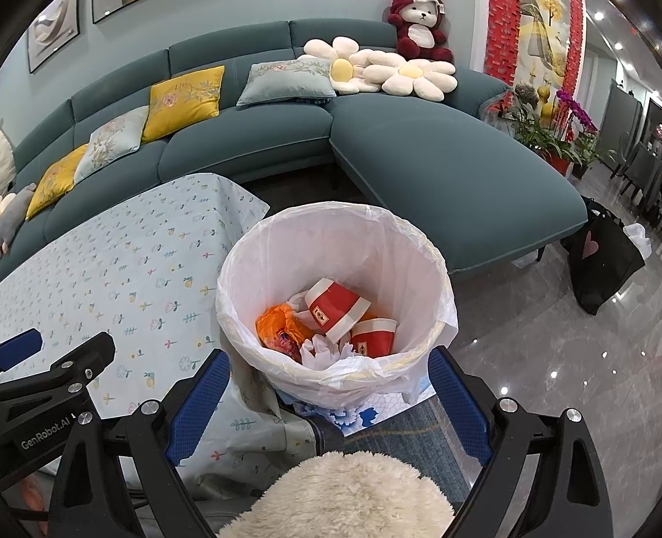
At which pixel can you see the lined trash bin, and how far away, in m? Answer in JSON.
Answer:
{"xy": [431, 267], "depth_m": 0.297}

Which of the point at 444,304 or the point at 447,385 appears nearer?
the point at 447,385

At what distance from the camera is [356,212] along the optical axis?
0.359m

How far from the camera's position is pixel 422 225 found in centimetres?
53.8

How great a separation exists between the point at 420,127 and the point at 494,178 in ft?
1.018

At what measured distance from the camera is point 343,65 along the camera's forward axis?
1155 millimetres

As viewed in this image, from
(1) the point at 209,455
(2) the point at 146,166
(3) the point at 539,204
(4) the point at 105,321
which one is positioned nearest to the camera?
(1) the point at 209,455

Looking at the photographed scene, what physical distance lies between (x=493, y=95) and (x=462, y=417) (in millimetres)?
1555

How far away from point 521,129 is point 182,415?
1.912 m

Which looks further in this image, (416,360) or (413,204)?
(413,204)

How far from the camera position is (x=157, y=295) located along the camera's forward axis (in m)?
0.299

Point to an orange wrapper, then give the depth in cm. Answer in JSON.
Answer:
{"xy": [277, 327], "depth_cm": 39.0}

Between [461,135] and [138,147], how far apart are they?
1.290 meters

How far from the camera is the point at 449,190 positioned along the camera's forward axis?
531mm

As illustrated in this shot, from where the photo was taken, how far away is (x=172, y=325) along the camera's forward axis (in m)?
0.267

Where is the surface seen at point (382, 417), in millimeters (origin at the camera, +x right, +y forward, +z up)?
(89, 400, -255)

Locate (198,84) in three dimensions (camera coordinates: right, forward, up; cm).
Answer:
(-63.5, 93.4, 90.6)

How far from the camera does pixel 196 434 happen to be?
71 mm

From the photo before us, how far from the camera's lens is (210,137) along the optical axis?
849 mm
